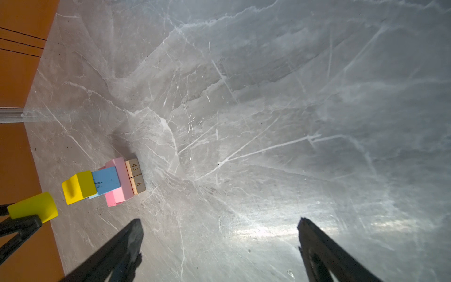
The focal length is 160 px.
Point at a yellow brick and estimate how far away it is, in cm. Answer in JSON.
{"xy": [79, 186], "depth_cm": 19.1}
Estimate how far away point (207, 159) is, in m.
0.181
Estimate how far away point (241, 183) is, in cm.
16.3
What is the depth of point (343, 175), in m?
0.119
